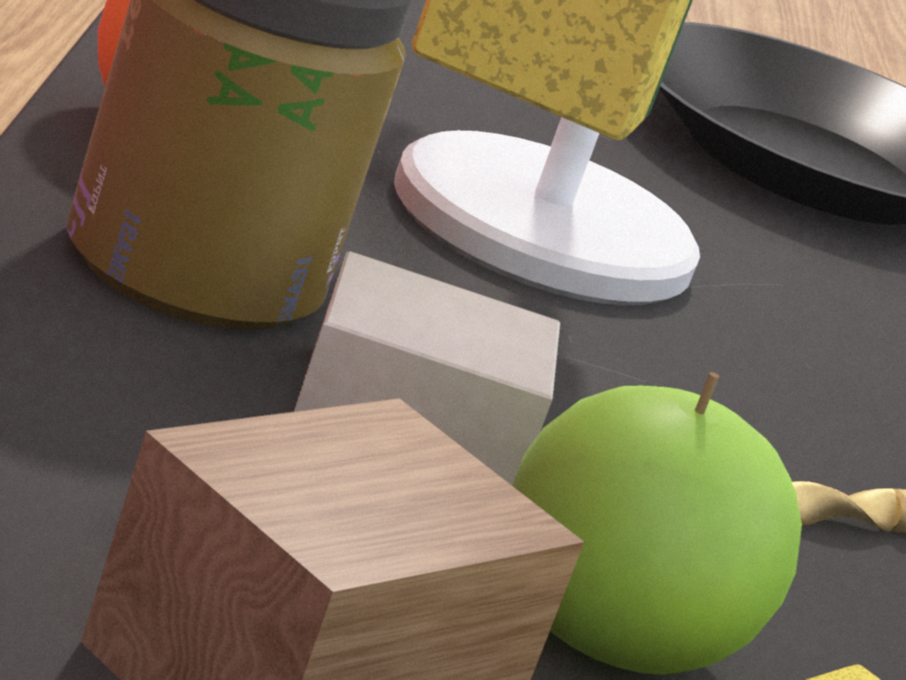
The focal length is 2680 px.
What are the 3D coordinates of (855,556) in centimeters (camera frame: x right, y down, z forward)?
(11.4, 6.1, 75.8)

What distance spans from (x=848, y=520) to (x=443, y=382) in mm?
143

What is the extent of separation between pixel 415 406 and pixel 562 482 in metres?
0.09

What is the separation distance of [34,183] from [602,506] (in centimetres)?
26.1

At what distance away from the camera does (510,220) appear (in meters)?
0.87

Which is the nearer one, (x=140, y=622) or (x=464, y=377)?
(x=140, y=622)

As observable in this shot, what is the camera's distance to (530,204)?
890 mm

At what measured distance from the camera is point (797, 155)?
1.07m

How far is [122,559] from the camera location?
0.58 meters

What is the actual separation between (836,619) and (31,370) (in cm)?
22.3

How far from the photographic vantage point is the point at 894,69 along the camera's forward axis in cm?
468.5

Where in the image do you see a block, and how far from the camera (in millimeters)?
(326, 555), 544 millimeters

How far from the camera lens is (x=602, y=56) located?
0.81 m

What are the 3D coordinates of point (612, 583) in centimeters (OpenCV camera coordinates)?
(3.7, 5.6, 62.1)

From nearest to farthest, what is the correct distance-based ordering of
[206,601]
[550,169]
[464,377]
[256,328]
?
[206,601]
[464,377]
[256,328]
[550,169]

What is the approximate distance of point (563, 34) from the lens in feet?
2.65

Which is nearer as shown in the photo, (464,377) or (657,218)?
(464,377)

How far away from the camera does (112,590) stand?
1.901 ft

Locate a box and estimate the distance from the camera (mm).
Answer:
(436, 359), 706 mm
